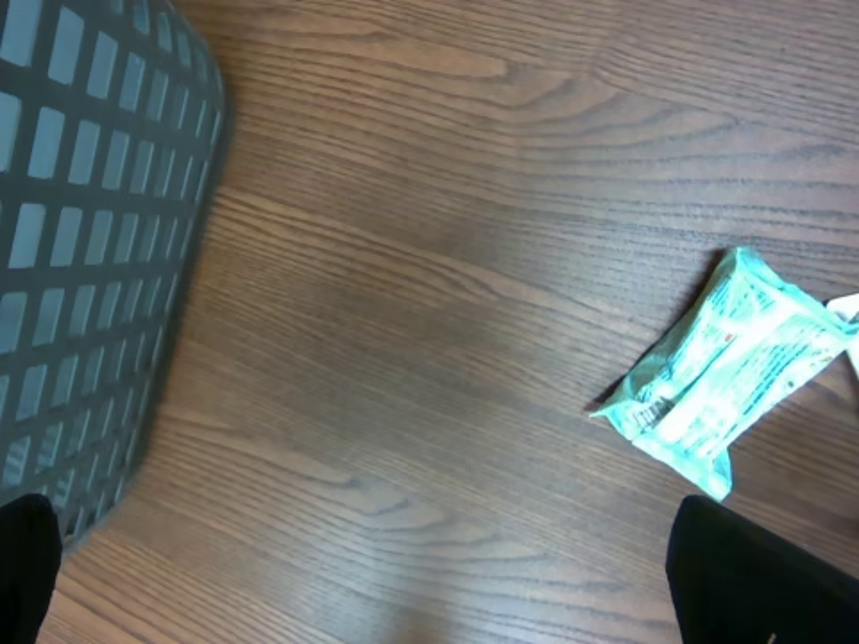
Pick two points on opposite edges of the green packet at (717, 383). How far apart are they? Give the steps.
Actual size ≈ 11.6 cm
Opposite edges: (657, 458), (795, 286)
Size in the image = sqrt((795 - 657)^2 + (458 - 286)^2) = 221 px
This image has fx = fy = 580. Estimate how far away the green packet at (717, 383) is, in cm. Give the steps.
Depth = focal length * actual size / size in the image = 580 * 11.6 / 221 = 30.4 cm
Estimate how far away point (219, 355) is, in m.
0.42
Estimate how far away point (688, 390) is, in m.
0.32
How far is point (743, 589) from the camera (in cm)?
7.2
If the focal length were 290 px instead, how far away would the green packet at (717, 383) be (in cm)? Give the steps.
Depth = focal length * actual size / size in the image = 290 * 11.6 / 221 = 15.2 cm
